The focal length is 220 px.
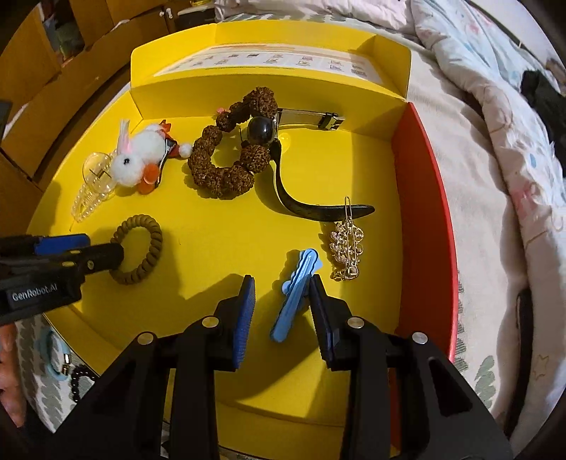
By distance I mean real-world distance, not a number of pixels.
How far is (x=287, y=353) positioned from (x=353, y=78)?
238 mm

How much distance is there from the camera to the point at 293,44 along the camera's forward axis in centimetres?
28.7

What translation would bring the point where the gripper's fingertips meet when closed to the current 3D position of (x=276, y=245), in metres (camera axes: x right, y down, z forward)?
(-0.003, -0.025, 0.012)

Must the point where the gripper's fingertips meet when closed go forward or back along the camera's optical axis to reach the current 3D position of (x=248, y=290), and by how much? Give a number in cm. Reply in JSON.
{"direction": "back", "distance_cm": 2.6}

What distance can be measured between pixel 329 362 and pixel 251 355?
61mm

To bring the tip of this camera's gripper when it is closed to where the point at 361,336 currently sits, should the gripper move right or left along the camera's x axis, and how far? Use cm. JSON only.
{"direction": "right", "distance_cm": 2.9}

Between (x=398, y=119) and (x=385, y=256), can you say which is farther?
(x=398, y=119)

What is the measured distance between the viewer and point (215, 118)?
8.55 inches

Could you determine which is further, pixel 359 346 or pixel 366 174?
pixel 366 174

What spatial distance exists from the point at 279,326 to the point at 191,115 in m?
0.243

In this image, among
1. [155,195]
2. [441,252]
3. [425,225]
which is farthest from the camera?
[155,195]

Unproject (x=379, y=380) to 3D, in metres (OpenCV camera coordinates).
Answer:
(0.030, 0.045, 0.048)

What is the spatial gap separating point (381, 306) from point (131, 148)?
214mm

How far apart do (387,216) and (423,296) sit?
72 mm

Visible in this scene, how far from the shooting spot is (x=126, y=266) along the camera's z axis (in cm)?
13.6

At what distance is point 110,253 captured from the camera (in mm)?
118

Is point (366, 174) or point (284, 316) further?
point (366, 174)

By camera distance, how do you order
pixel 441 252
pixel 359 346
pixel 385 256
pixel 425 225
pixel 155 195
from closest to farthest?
pixel 359 346, pixel 441 252, pixel 425 225, pixel 385 256, pixel 155 195

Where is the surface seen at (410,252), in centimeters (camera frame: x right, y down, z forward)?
(8.7, 1.7, 12.7)

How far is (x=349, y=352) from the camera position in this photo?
0.067m

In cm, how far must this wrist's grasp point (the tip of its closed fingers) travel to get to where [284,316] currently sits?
2.0

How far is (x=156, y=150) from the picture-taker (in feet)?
0.506

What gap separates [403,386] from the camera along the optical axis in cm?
5.4

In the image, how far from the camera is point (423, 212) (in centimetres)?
11.8

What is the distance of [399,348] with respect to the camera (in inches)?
2.61

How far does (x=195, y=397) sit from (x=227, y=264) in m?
0.097

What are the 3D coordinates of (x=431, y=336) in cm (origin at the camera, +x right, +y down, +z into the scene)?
(7.4, 5.3, 7.9)
